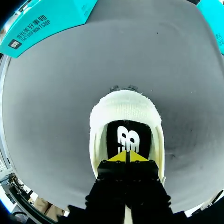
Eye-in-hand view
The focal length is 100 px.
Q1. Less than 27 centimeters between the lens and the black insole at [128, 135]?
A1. Yep.

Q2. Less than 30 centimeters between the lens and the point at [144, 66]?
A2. Yep.

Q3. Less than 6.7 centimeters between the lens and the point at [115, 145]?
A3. Nope.

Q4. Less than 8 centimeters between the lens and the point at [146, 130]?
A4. Nope.

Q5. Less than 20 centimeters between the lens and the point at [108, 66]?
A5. Yep.

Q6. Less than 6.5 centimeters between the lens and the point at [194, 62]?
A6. Nope.

